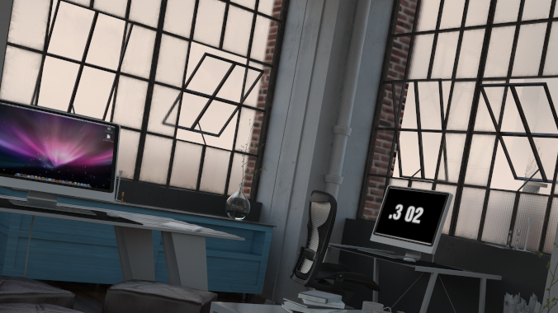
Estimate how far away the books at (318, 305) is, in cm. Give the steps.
Opposite edges: (284, 302), (344, 303)
Actual span ≈ 28.1 cm
Span in pixels = √((344 − 284)² + (303 − 302)²) = 60 px
Focal length ≈ 730 px
Depth = focal length × actual span ÷ span in pixels = 730 × 28.1 ÷ 60 = 341.9 cm
